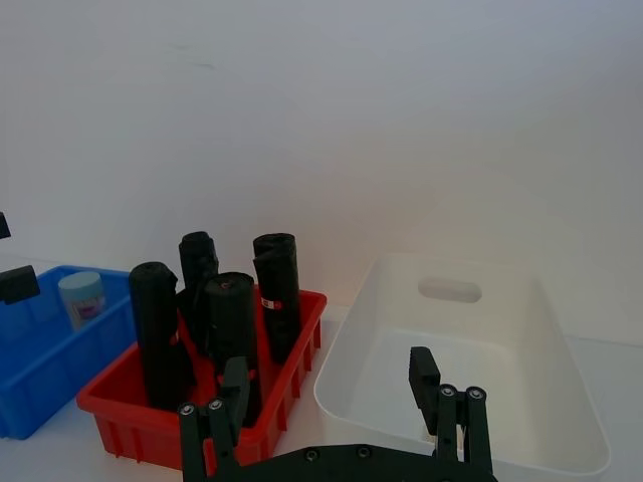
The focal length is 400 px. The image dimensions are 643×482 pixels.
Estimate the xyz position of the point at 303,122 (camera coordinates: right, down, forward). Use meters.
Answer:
(-0.022, -0.161, 0.532)

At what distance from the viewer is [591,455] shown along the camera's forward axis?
25.8cm

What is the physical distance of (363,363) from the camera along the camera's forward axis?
0.48m

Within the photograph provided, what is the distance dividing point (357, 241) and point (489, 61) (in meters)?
0.28

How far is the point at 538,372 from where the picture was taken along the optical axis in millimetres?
397

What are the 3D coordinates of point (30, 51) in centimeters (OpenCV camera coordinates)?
(-44.8, -29.4, 60.7)

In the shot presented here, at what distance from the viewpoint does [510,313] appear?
0.48m

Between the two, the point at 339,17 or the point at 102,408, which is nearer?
the point at 102,408

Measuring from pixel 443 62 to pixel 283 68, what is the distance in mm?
200

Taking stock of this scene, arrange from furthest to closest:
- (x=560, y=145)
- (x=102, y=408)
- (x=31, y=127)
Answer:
(x=31, y=127) > (x=560, y=145) > (x=102, y=408)

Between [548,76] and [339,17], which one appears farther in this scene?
[339,17]

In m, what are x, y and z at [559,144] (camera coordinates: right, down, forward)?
(0.277, -0.113, 0.455)

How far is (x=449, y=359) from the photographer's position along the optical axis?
48.6 centimetres

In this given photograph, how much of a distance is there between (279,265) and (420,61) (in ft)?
0.95

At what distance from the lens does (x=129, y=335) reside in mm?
515

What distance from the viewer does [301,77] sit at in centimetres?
51.1

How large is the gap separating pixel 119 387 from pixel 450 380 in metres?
0.36

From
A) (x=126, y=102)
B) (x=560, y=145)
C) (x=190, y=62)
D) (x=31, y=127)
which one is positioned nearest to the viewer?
(x=560, y=145)

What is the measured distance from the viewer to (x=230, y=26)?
513 millimetres

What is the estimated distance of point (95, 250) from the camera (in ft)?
2.39

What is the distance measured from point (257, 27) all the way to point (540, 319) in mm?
483

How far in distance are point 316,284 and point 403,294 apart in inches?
5.91

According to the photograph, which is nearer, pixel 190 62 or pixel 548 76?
pixel 548 76
